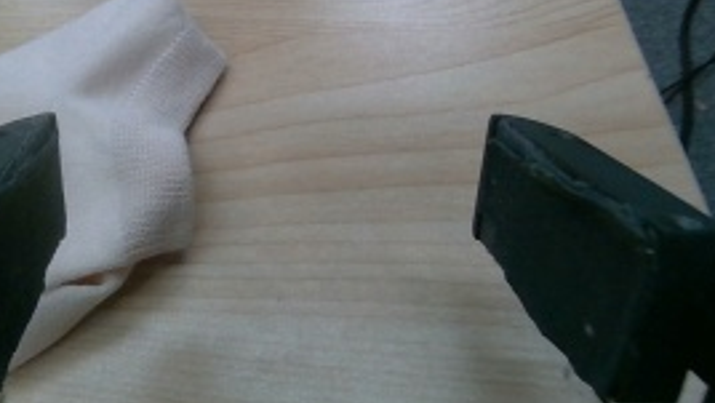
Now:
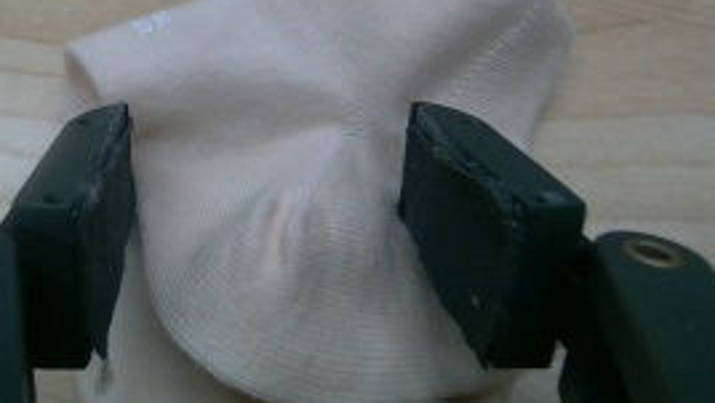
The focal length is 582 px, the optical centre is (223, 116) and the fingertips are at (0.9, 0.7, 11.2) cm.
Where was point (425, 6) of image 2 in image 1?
[109, 40]
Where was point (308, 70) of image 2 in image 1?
[33, 94]
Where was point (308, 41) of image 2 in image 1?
[36, 76]
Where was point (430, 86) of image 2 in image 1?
[113, 91]
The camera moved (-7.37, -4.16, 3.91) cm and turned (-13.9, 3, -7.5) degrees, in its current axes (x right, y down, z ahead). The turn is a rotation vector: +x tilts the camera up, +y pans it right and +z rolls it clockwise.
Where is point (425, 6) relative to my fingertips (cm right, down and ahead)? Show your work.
Match in image 1: (109, 40)
Lens distortion: small
Without the rotation = (109, 40) rotated by (13.9, -3, 7.5) degrees = (90, -131)
Shift in x = 90 - 425 = -335 px
Pixels from centre = 90 - 223 = -133 px
Depth = (focal length · move right - pixels from centre · move ahead) / shift = (582 · (-7.37) - (-133) · 3.91) / (-335) = (-4289.34 - (-520.03)) / (-335) = -3769.31 / (-335) = 11.3 cm
Right of the camera = (x - centre x) · depth / focal length = (425 - 223) · 11.3 / 582 = 3.9 cm
Down from the camera = (y - centre y) · depth / focal length = (6 - 116) · 11.3 / 582 = -2.1 cm
Offset = (right, down, depth) - fingertips = (3.9, -2.1, 11.3) - (0.9, 0.7, 11.2) = (3.0, -2.8, 0.1) cm
Between the fingers? no
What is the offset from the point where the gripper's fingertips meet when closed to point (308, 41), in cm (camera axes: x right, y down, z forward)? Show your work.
Match in image 1: (36, 76)
Lens distortion: small
Without the rotation = (36, 76) rotated by (13.9, -3, 7.5) degrees = (8, -102)
Shift in x = 8 - 308 = -300 px
Pixels from centre = 8 - 223 = -215 px
Depth = (focal length · move right - pixels from centre · move ahead) / shift = (582 · (-7.37) - (-215) · 3.91) / (-300) = (-4289.34 - (-840.65)) / (-300) = -3448.69 / (-300) = 11.5 cm
Right of the camera = (x - centre x) · depth / focal length = (308 - 223) · 11.5 / 582 = 1.7 cm
Down from the camera = (y - centre y) · depth / focal length = (41 - 116) · 11.5 / 582 = -1.5 cm
Offset = (right, down, depth) - fingertips = (1.7, -1.5, 11.5) - (0.9, 0.7, 11.2) = (0.8, -2.2, 0.3) cm
Between the fingers? no
